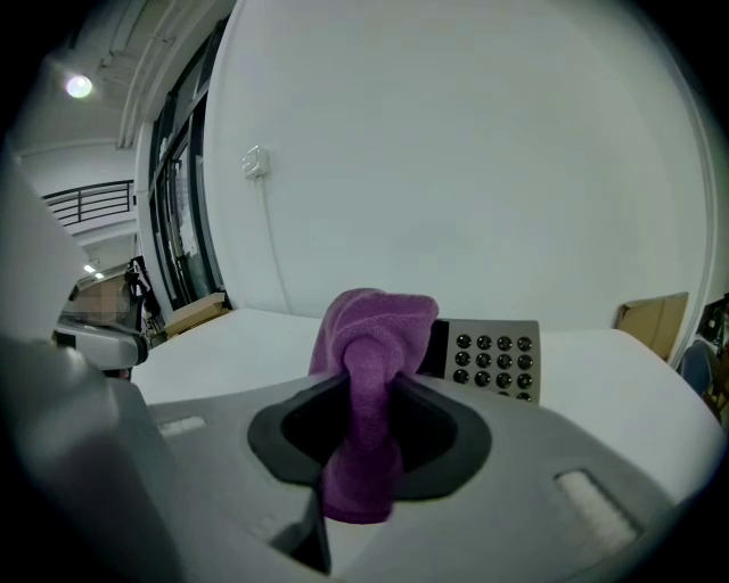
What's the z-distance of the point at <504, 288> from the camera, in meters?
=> 0.342 m or so.
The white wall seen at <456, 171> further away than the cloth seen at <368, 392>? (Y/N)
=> Y
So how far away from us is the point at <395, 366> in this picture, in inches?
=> The camera is 3.9 in from the point at <395, 366>.
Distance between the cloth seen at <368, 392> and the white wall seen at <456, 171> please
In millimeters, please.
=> About 422 mm apart.
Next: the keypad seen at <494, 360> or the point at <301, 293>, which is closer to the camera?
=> That would be the keypad seen at <494, 360>.
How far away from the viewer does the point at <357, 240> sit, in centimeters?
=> The point at <357, 240> sits about 42.7 cm away.
